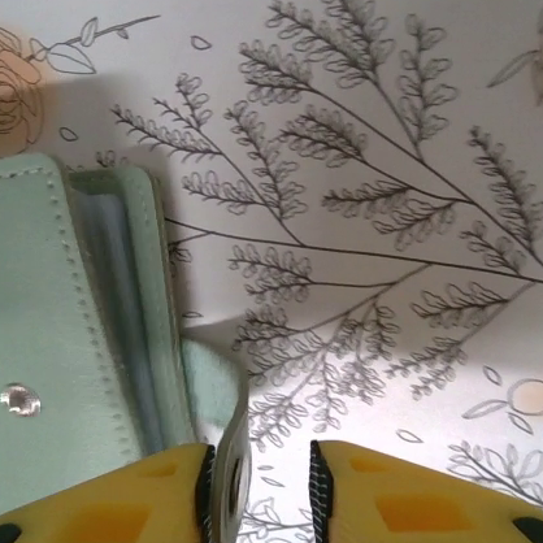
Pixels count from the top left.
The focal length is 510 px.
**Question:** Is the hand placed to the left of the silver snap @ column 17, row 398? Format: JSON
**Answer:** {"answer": false}

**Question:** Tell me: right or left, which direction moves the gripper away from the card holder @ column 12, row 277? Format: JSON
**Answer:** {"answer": "right"}

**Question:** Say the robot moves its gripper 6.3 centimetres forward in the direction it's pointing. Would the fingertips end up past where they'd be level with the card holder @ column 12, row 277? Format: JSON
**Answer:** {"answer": true}

